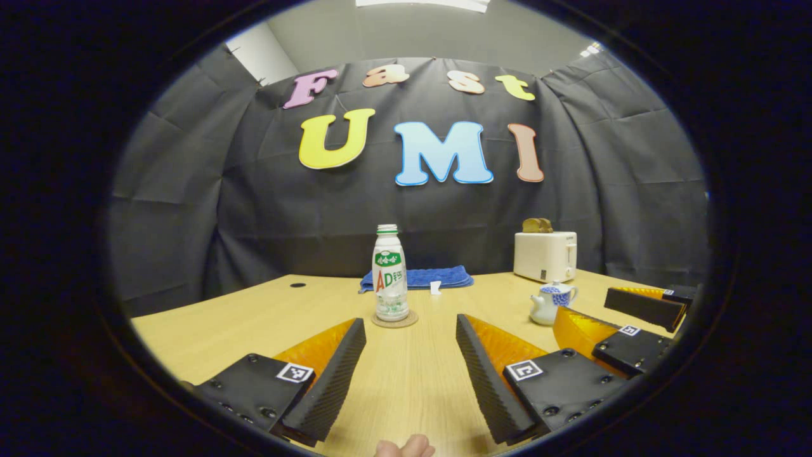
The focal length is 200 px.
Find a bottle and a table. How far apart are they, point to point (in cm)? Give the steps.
Bottle: pixel (389, 273), depth ≈ 35.1 cm
Table: pixel (406, 374), depth ≈ 20.0 cm
Gap across the image ≈ 12.7 cm
Depth gap = 35.1 − 20.0 = 15.1 cm
Straight-line distance = √(gap across the image² + depth gap²) = √(12.7² + 15.1²) = 19.7 cm
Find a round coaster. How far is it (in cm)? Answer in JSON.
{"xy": [410, 321], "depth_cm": 36.2}
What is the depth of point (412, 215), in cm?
70.2
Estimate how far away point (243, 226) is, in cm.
69.5
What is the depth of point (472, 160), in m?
0.690
